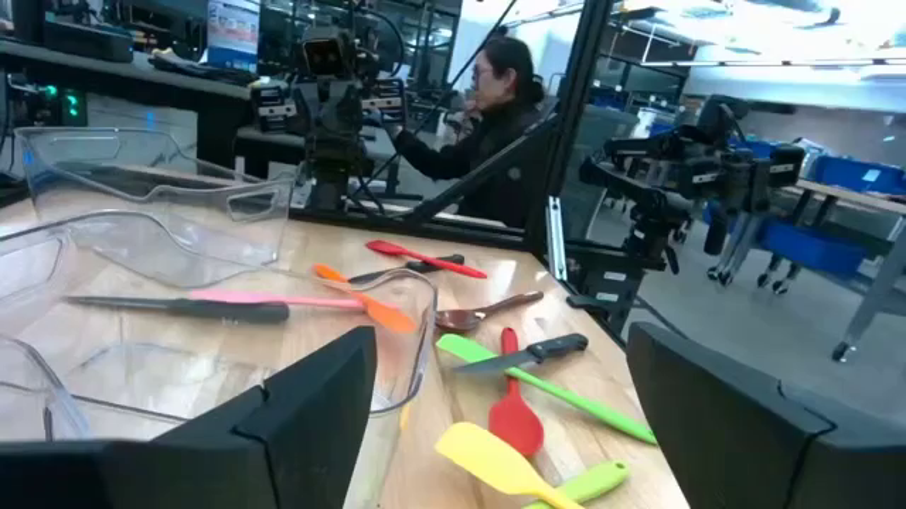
### Calling sorted(objects, key=lambda o: o.y) on pixel coordinates with y pointing down, which is first, the yellow spatula located at <467, 444> or the brown spoon located at <457, 320>?
the brown spoon

### Relative to the knife located at <552, 348>, is a rightward gripper move in the camera view a move toward or away from it?
toward

